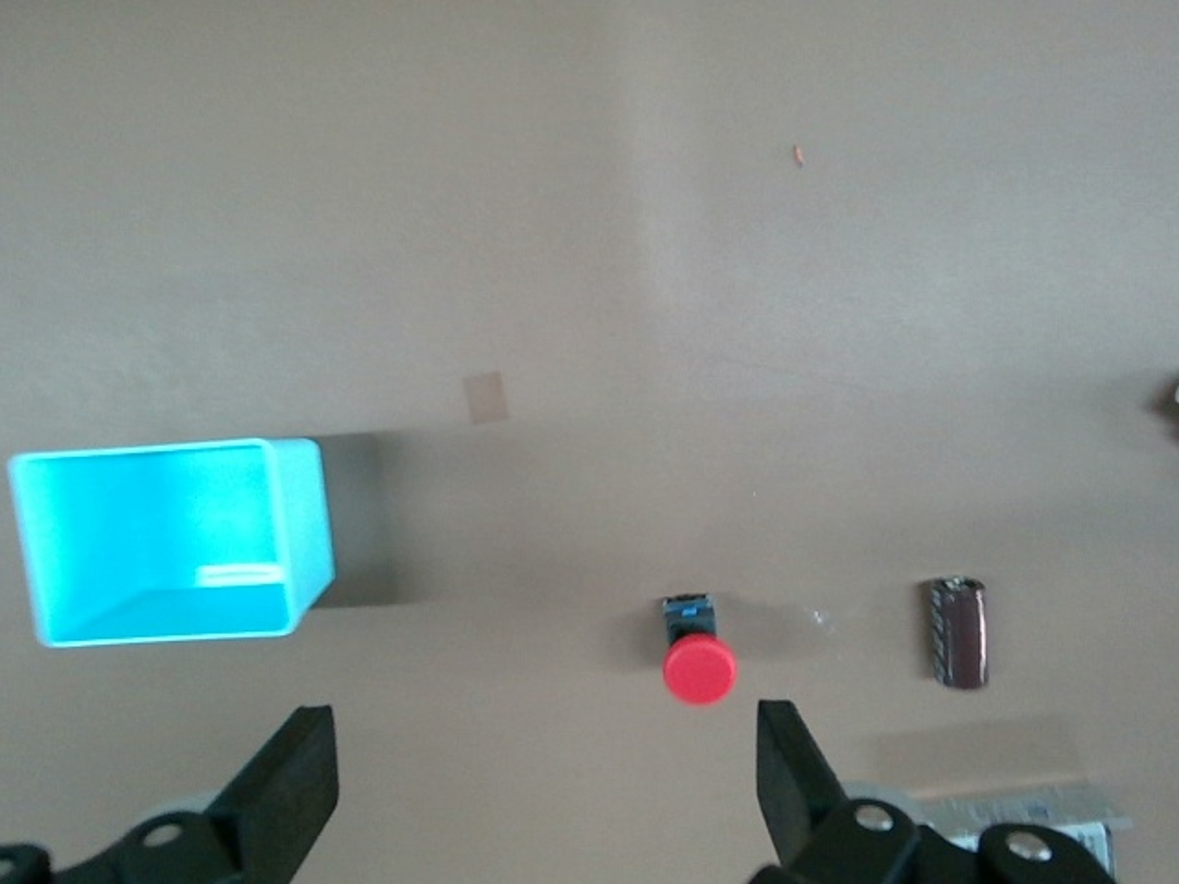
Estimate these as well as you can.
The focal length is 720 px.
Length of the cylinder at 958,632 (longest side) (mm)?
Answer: close to 66 millimetres
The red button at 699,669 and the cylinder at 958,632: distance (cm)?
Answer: The distance is about 17.2 centimetres.
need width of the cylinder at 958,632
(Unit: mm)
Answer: roughly 30 millimetres
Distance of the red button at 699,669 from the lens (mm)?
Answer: The camera is 376 millimetres from the red button at 699,669.
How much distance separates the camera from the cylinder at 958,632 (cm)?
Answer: Roughly 42.7 centimetres from the viewpoint.
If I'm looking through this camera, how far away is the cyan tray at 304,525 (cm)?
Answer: It's about 41.2 centimetres away.
